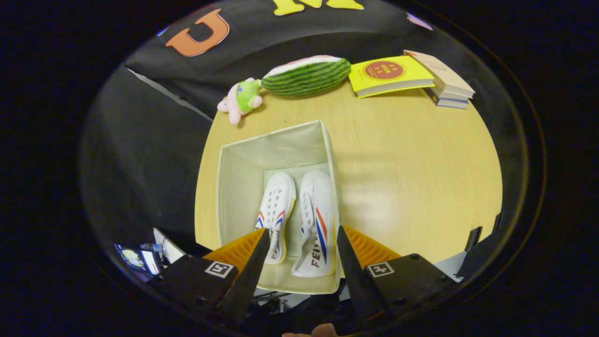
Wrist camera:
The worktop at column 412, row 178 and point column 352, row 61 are 23.4 in apart.
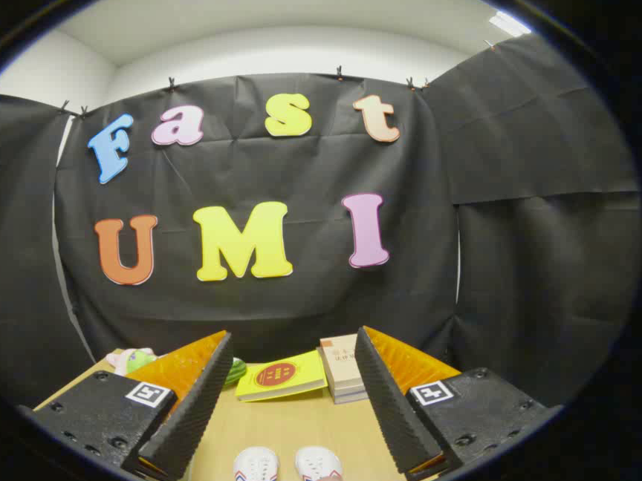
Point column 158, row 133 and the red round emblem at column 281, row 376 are 43.9 in apart.
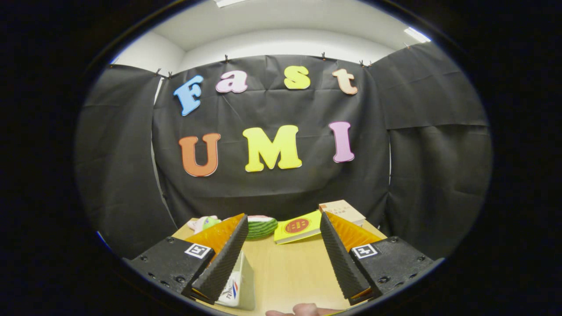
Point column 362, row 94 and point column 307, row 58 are 21.9 in apart.
